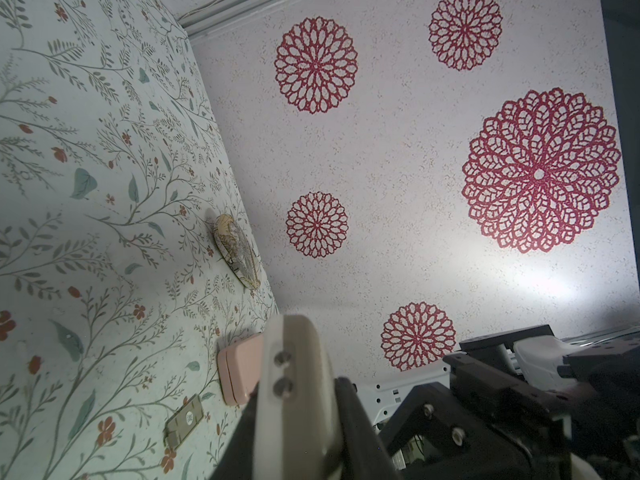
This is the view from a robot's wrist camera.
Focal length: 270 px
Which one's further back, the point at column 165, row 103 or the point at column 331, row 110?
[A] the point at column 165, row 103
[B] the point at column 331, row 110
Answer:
B
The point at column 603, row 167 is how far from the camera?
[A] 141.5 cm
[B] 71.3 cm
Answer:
B
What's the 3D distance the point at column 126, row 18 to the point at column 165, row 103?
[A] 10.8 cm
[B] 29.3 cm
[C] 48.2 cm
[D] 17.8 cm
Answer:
A
